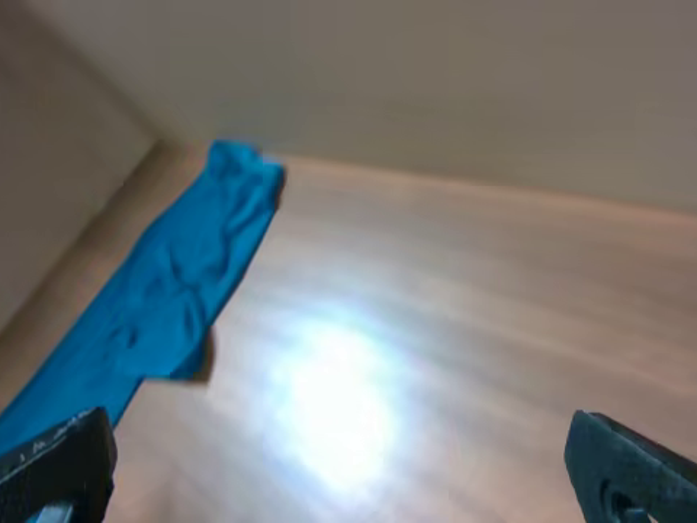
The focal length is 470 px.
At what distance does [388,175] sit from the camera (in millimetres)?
650

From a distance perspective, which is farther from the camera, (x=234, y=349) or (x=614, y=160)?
(x=234, y=349)

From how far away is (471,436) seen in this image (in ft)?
1.377

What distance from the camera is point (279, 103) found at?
25.20 inches

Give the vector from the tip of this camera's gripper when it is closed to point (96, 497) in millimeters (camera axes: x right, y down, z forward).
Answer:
(-47, 9, -7)

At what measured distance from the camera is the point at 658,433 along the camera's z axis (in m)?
0.360

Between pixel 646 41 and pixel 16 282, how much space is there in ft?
3.345

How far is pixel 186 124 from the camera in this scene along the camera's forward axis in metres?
0.869

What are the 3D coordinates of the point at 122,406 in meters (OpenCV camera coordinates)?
(-0.303, 0.194, 0.630)

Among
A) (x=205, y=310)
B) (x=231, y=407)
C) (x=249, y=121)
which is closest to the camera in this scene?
(x=231, y=407)

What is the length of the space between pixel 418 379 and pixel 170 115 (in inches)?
27.13

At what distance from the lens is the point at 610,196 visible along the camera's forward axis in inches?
18.91

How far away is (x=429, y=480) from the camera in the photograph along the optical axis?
0.415 m

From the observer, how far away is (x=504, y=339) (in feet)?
1.489

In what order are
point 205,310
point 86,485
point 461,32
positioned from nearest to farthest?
1. point 86,485
2. point 461,32
3. point 205,310

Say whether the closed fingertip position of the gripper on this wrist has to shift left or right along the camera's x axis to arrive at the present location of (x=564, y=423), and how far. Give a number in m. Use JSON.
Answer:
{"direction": "right", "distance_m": 0.181}

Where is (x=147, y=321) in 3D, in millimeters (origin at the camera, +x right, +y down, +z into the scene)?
(-293, 88, 687)

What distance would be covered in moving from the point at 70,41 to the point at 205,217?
394 mm

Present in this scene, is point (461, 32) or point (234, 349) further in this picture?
point (234, 349)

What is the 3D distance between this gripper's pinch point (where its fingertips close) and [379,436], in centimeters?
38.7

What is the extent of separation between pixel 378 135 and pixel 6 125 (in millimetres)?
664

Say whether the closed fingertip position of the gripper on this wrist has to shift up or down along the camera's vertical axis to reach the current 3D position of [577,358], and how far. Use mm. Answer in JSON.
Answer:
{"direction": "down", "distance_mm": 51}

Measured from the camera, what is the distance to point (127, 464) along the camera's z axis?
0.576 metres

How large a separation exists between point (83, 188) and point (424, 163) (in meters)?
0.714

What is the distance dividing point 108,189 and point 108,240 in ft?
0.472

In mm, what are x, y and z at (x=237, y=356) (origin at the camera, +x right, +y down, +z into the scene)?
(-139, 119, 592)
